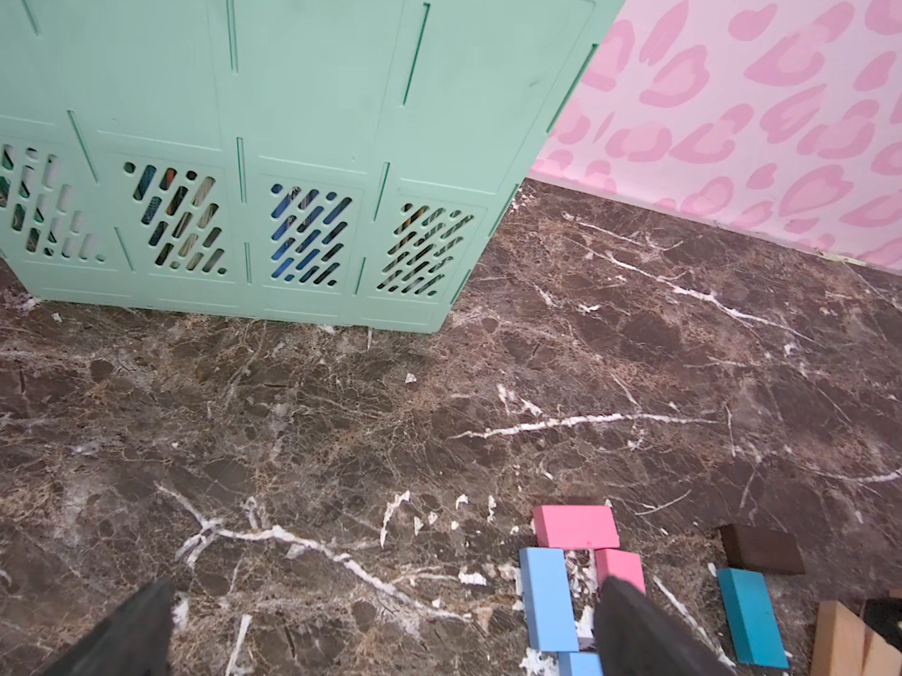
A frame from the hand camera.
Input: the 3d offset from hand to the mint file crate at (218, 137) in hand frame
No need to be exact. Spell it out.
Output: Nine centimetres left / eight centimetres up / nineteen centimetres forward
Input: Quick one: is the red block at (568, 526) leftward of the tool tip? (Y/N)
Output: N
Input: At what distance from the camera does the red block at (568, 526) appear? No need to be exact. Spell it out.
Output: Thirty-three centimetres
